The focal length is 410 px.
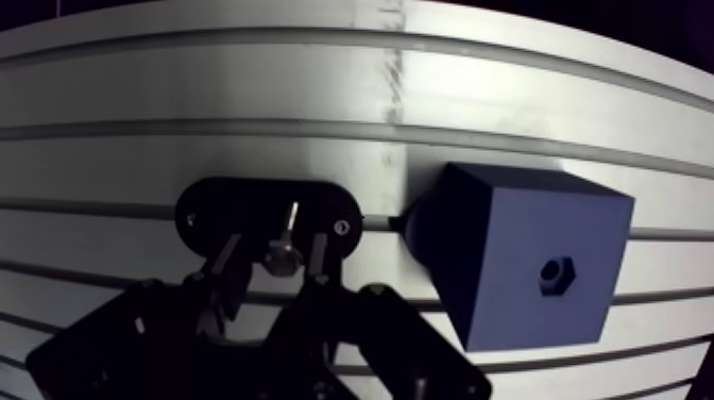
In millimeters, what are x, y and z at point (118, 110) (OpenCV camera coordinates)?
(-137, -59, 204)

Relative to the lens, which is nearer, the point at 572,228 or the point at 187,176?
the point at 572,228

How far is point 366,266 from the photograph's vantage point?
0.757 feet

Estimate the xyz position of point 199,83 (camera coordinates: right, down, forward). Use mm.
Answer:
(-83, -69, 203)

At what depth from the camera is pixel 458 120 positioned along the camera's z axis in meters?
0.210

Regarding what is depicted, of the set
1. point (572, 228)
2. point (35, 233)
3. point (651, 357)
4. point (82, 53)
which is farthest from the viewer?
point (651, 357)

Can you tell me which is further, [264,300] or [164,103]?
[264,300]

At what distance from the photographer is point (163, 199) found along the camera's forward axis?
218 millimetres

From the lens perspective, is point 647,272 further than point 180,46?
Yes

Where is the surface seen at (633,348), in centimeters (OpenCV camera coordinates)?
(22.9, 11.2, 26.0)

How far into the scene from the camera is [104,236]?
224 mm

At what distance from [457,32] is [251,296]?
0.634 feet

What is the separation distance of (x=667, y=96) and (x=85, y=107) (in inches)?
15.02

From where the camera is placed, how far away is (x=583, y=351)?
25.3 centimetres

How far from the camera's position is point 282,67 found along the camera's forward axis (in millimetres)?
202

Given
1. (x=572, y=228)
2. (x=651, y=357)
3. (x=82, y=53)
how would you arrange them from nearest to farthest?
(x=572, y=228) → (x=82, y=53) → (x=651, y=357)

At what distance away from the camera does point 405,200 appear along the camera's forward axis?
0.221 m

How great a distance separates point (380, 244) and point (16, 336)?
1.028 ft

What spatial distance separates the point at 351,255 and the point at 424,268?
0.043 metres

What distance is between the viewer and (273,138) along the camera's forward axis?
21.2 cm

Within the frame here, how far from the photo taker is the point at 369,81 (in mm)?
205

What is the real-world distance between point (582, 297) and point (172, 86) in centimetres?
23.5

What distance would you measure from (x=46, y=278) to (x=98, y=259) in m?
0.059
